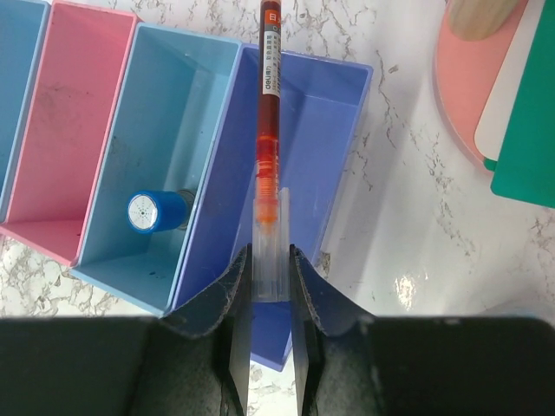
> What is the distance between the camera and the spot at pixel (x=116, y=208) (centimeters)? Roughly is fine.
Its depth is about 24 cm.
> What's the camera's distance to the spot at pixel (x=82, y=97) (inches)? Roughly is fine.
Looks like 11 in.
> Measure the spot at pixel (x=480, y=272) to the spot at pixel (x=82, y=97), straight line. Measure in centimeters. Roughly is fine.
My estimate is 32 cm.
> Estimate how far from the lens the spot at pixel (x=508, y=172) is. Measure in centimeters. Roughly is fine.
It's about 19 cm away.
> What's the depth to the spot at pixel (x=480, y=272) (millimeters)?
I'd say 219 mm.
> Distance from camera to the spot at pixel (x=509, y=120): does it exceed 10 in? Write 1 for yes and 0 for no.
0
